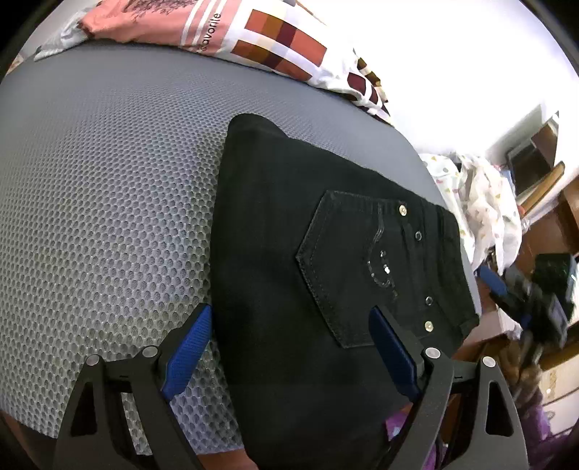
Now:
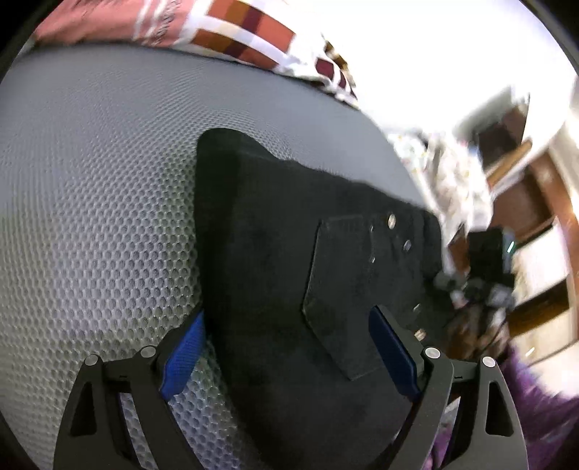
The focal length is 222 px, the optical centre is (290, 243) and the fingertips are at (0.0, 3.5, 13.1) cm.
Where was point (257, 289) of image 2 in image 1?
[255, 244]
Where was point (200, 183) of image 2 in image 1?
[223, 160]
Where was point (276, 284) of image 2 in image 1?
[273, 238]
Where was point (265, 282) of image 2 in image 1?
[263, 239]
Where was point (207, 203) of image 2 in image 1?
[227, 172]
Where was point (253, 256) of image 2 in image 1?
[257, 216]
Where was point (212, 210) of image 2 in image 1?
[230, 177]
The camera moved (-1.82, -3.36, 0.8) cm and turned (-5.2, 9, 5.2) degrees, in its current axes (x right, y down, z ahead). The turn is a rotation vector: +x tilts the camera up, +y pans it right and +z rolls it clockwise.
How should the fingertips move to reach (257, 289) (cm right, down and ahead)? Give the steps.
Match in image 1: (255, 244)
Lens distortion: small
Corrected for the turn = (255, 244) rotated by (5.2, -9, -5.2) degrees = (217, 228)
Disparity in y = 228 - 289 = -61 px
Pixels from centre = 228 - 243 = -15 px
Depth = (focal length * move down - pixels from centre * move ahead) / disparity = (222 * (-3.36) - (-15) * 0.8) / (-61) = (-745.92 - (-12)) / (-61) = -733.92 / (-61) = 12.0 cm
Right of the camera = (x - centre x) * depth / focal length = (257 - 290) * 12.0 / 222 = -1.8 cm
Down from the camera = (y - centre y) * depth / focal length = (289 - 243) * 12.0 / 222 = 2.5 cm
Offset = (right, down, depth) - fingertips = (-1.8, 2.5, 12.0) - (0.0, 3.5, 13.1) = (-1.8, -1.0, -1.1) cm
Is that point where the fingertips would close? maybe
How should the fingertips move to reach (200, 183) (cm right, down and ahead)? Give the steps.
Match in image 1: (223, 160)
Lens distortion: too large to triangulate
Depth: about 12.4 cm
Right of the camera: about -5.5 cm
Down from the camera: about -3.7 cm
Offset = (right, down, depth) - fingertips = (-5.5, -3.7, 12.4) - (0.0, 3.5, 13.1) = (-5.5, -7.2, -0.7) cm
Is that point where the fingertips would close? no
